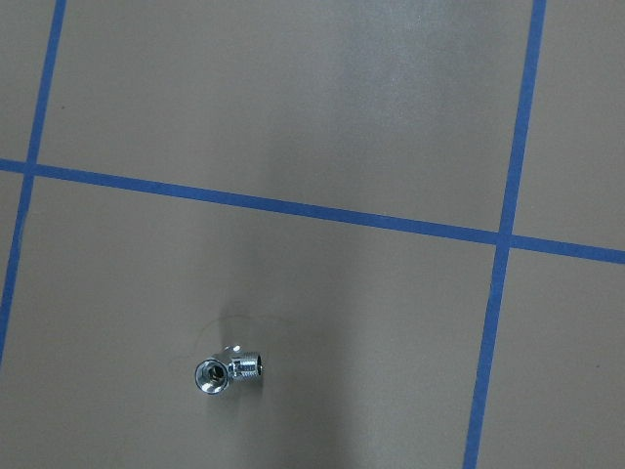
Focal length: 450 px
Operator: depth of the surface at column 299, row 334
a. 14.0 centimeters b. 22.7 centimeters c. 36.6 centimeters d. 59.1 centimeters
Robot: c
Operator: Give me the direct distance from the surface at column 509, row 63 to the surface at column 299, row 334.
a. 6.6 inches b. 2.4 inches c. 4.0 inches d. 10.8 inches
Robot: d
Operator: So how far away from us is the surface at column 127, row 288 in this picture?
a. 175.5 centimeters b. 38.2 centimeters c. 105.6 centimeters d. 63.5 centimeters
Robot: b
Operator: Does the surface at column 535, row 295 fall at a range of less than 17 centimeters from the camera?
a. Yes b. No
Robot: b
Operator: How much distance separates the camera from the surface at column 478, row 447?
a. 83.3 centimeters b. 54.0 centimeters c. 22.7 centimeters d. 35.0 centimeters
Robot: d
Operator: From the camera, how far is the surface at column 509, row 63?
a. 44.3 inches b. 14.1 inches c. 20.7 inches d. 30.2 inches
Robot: b
